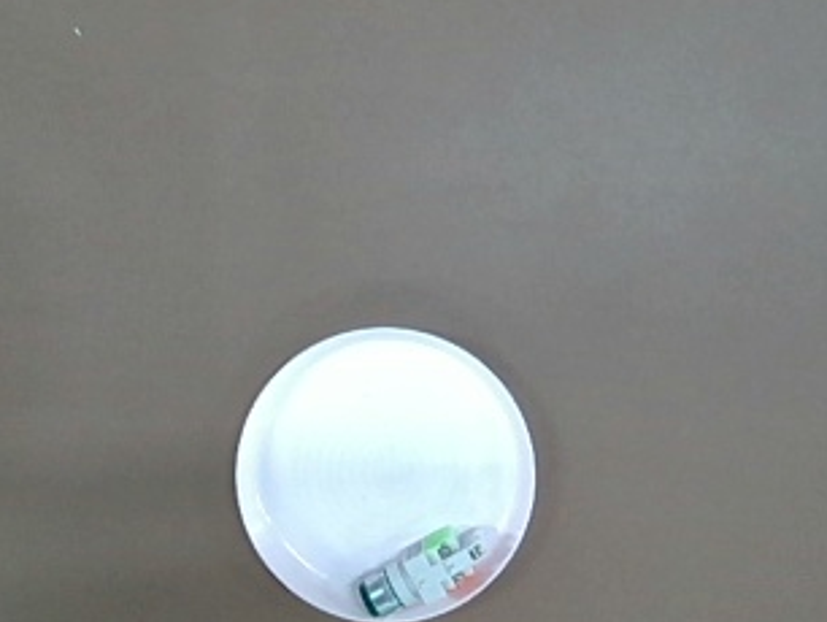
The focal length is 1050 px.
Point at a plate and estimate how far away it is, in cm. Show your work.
Pixel: (385, 439)
Endpoints: (236, 475), (533, 475)
Apparent size = 533 - 236 = 297 px
Actual size: about 18.4 cm
Depth = focal length * actual size / apparent size = 1050 * 18.4 / 297 = 65.1 cm
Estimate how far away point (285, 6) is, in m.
0.64
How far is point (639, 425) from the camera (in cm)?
65.6
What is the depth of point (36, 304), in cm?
65.6
